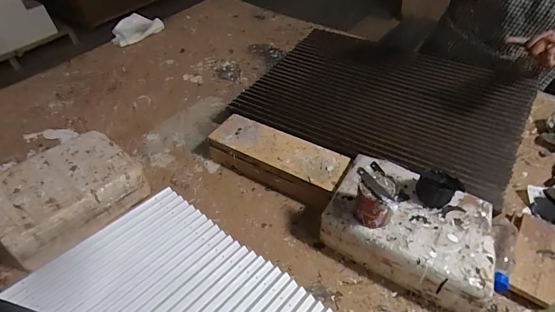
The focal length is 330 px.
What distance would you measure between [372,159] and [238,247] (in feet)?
1.015

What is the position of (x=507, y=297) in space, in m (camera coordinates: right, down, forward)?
(0.388, 0.239, 0.544)

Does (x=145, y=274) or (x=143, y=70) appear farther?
(x=143, y=70)

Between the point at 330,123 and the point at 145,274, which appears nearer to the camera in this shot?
the point at 145,274

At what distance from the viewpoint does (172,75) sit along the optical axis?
89.8 centimetres

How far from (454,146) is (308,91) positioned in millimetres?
352

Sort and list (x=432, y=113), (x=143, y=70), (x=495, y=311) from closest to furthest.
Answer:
(x=495, y=311) < (x=432, y=113) < (x=143, y=70)

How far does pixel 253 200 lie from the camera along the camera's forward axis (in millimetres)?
703

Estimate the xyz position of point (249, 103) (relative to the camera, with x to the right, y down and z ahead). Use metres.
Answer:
(-0.069, -0.127, 0.796)

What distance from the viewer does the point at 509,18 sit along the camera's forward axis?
2.430ft

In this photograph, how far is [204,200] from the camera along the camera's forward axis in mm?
691

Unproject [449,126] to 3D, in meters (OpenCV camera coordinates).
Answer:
(0.381, -0.066, 0.722)

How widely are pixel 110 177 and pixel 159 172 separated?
0.136 m

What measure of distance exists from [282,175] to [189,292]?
0.965 ft

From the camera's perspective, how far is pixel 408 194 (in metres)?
0.583

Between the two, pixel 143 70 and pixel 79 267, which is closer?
pixel 79 267

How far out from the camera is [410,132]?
2.354 feet

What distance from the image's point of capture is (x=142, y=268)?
499mm

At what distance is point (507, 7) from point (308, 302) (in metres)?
0.772

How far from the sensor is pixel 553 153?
71.3cm

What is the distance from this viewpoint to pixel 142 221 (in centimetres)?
55.6

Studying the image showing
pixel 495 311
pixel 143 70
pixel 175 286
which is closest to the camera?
pixel 175 286

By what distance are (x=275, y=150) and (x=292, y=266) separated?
240mm
